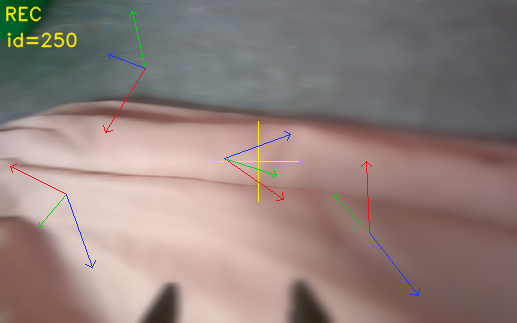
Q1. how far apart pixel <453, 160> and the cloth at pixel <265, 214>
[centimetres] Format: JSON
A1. {"answer_cm": 13.0}

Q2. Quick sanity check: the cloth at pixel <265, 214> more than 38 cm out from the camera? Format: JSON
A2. {"answer": false}

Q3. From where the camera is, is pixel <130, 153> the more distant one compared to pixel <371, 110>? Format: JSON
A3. {"answer": false}

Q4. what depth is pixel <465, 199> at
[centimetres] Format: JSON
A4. {"answer_cm": 18.0}

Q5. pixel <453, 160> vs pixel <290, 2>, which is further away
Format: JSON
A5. {"answer": "pixel <290, 2>"}

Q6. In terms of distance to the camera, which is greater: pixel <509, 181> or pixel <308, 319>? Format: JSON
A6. {"answer": "pixel <509, 181>"}

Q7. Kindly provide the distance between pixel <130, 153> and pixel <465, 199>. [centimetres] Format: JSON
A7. {"answer_cm": 22.0}

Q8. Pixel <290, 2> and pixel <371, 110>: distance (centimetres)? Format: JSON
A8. {"answer_cm": 12.1}

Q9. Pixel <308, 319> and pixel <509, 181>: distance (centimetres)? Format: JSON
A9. {"answer_cm": 17.8}

